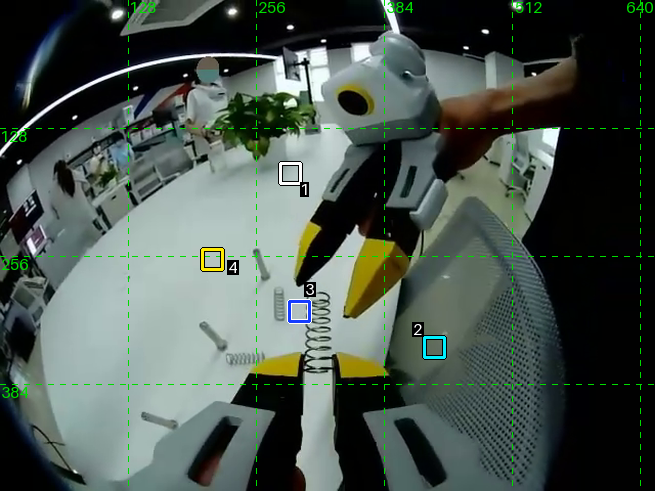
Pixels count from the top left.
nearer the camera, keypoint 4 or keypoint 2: Keypoint 2.
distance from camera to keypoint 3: 300mm.
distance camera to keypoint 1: 721mm.
